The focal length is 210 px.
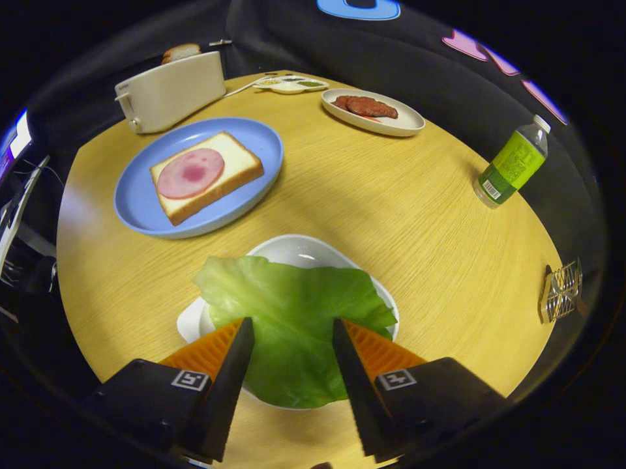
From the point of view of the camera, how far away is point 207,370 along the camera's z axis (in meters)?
0.07

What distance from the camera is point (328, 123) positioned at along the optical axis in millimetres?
319

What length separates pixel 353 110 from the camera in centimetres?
31.1

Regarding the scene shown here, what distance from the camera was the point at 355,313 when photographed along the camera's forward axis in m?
0.14

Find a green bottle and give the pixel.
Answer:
(512, 166)

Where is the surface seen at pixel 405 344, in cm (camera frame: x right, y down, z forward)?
(8.5, 11.0, 15.3)

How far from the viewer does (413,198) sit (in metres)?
0.24

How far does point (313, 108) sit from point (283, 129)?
11.2 cm

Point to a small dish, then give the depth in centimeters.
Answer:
(290,85), 39.6 centimeters

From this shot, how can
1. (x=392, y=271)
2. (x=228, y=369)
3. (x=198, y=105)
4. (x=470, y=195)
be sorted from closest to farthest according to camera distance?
1. (x=228, y=369)
2. (x=392, y=271)
3. (x=470, y=195)
4. (x=198, y=105)

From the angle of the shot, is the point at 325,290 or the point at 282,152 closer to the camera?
the point at 325,290

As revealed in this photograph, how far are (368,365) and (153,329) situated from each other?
0.19m

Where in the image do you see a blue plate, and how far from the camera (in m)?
(140, 195), 0.189 m

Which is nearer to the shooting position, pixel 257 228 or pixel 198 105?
pixel 257 228

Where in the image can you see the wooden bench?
(427, 214)

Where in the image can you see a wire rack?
(561, 291)

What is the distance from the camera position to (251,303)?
0.14 m

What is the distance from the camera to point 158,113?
0.22 meters

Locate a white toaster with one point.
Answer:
(169, 91)

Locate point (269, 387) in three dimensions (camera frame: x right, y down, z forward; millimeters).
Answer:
(-27, 121, 109)

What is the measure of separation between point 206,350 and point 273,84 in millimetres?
590

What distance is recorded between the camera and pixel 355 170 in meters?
0.26

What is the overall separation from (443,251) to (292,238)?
0.16 meters
